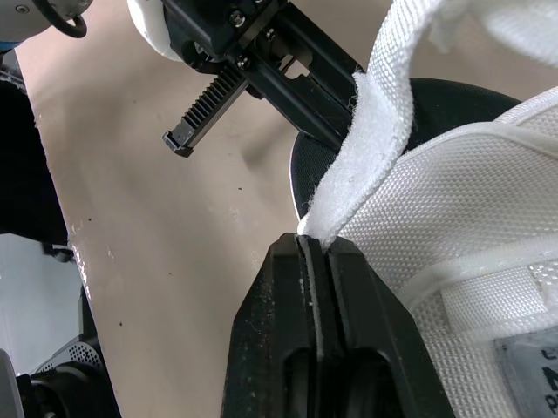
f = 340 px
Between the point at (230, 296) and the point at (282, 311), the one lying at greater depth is the point at (230, 296).
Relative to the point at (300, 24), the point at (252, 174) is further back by 6cm.
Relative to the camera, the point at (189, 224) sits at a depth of 19cm.
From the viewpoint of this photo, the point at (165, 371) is 18cm away.
